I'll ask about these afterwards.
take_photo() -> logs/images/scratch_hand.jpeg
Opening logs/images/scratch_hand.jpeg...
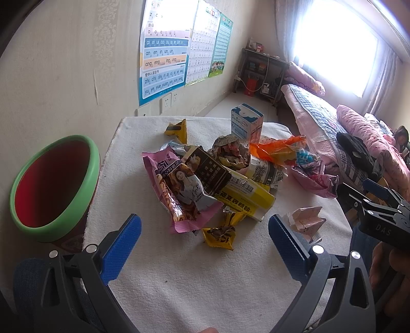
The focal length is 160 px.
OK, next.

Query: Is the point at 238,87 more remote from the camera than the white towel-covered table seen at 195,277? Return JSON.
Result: {"estimate": true}
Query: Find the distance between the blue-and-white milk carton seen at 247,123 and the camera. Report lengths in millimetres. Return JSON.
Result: {"estimate_mm": 257}
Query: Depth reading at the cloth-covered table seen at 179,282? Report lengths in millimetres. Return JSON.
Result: {"estimate_mm": 158}
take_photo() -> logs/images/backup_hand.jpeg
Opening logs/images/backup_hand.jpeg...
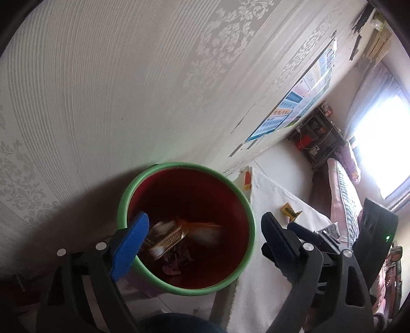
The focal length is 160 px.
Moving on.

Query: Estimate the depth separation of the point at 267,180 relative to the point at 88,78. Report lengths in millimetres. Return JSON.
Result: {"estimate_mm": 365}
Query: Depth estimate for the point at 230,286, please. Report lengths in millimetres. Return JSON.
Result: {"estimate_mm": 230}
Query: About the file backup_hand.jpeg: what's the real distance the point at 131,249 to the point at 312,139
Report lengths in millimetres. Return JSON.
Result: {"estimate_mm": 2622}
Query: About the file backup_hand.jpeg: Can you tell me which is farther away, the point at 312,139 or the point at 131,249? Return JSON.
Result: {"estimate": "point at 312,139"}
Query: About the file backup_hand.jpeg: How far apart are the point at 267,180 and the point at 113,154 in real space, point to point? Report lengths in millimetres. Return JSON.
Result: {"estimate_mm": 408}
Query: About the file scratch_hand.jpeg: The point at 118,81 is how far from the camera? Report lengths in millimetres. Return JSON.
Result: {"estimate_mm": 393}
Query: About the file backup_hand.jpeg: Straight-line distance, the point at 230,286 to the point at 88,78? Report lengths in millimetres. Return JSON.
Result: {"estimate_mm": 350}
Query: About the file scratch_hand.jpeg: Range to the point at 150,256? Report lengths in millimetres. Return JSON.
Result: {"estimate_mm": 173}
